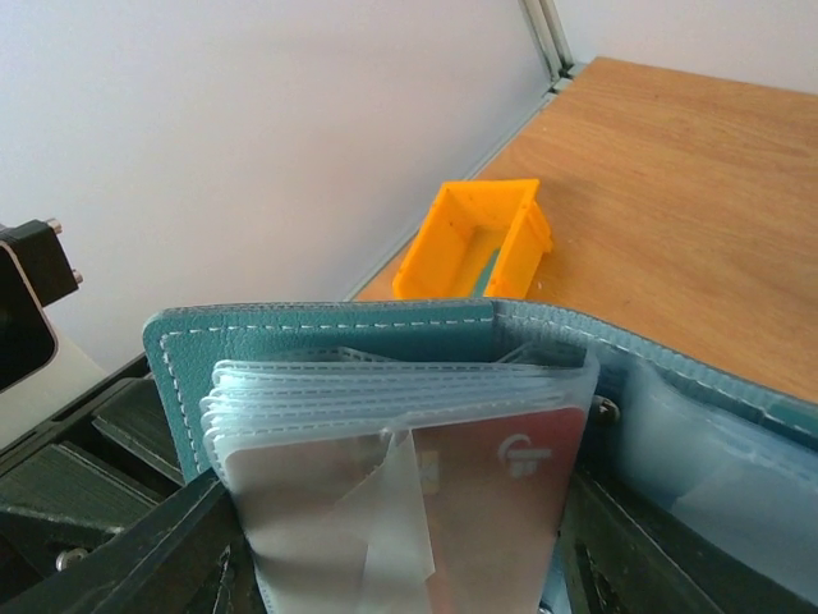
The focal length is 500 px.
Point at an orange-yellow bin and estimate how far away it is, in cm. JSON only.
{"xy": [468, 244], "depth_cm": 60.4}
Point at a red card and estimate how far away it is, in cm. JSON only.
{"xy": [505, 467], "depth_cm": 7.9}
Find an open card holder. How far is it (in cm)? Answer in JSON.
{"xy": [320, 329], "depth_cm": 8.1}
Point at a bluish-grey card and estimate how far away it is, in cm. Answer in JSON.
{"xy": [302, 493], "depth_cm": 7.9}
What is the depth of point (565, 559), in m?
0.091
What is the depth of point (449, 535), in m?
0.085
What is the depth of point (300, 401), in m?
0.075
